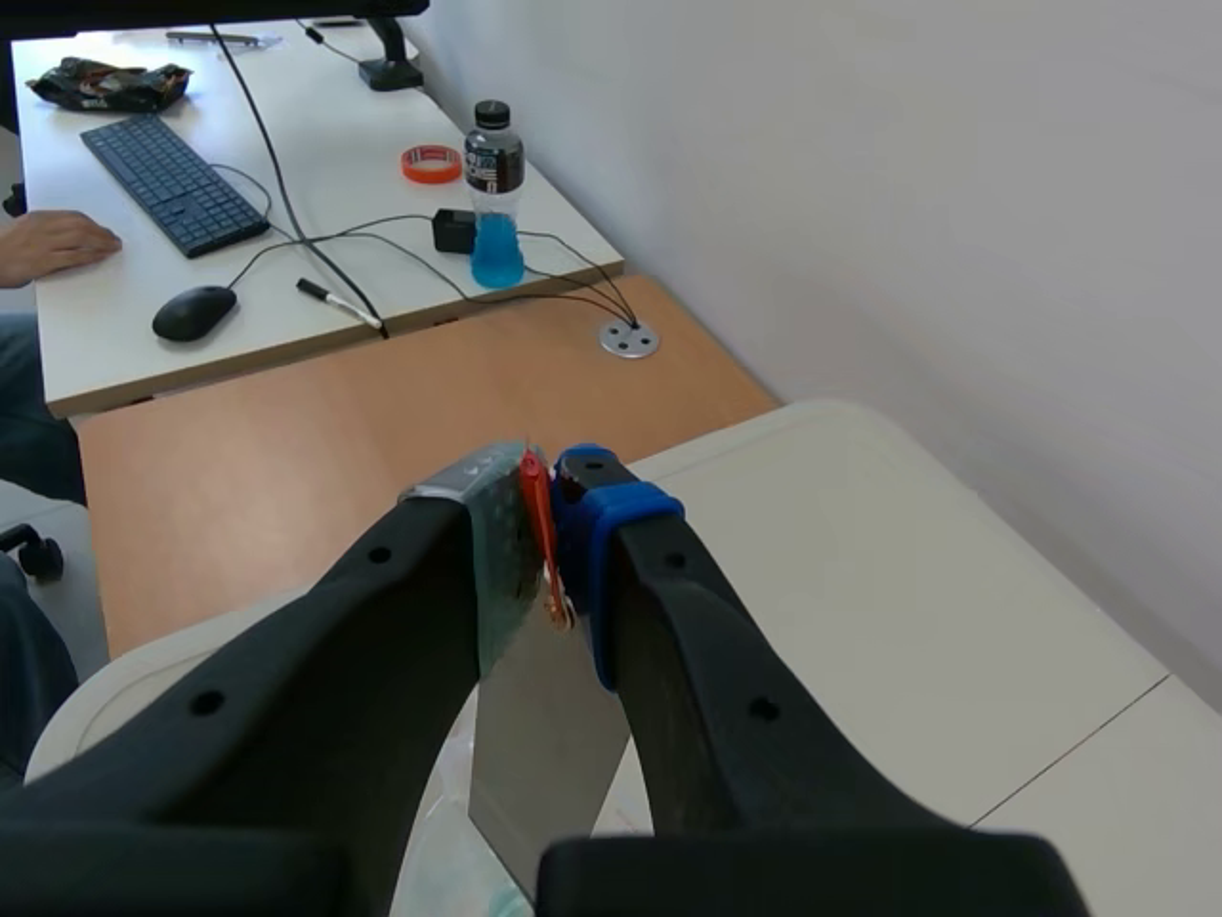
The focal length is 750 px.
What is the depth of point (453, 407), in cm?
82.8
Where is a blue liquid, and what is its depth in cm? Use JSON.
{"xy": [499, 266], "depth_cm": 96.2}
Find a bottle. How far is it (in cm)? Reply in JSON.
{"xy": [493, 151], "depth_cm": 83.6}
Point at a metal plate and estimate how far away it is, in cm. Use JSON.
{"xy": [631, 342], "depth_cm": 93.2}
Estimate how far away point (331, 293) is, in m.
0.916
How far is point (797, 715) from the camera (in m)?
0.065
